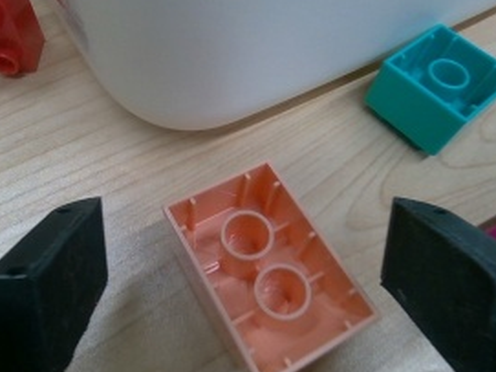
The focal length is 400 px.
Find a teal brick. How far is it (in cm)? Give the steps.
Pixel: (440, 81)
Endpoints: (391, 124), (476, 47)
Size in the image = sqrt((476 - 391)^2 + (124 - 47)^2) = 115 px
Physical size: about 3.7 cm
Depth = focal length * physical size / size in the image = 400 * 3.7 / 115 = 12.9 cm
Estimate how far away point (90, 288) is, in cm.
8.4
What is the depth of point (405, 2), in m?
0.123
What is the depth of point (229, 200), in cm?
10.3
